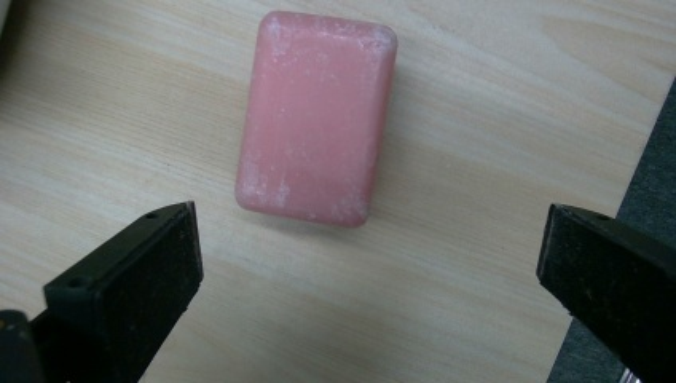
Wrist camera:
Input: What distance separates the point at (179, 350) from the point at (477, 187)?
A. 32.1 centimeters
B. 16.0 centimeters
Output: B. 16.0 centimeters
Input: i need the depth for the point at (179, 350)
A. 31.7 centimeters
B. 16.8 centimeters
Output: B. 16.8 centimeters
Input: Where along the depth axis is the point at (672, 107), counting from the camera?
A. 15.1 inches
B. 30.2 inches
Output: B. 30.2 inches
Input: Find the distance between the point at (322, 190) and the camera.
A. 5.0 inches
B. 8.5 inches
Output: A. 5.0 inches
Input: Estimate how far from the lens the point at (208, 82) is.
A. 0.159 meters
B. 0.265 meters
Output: A. 0.159 meters
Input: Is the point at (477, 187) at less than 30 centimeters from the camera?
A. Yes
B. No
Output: A. Yes
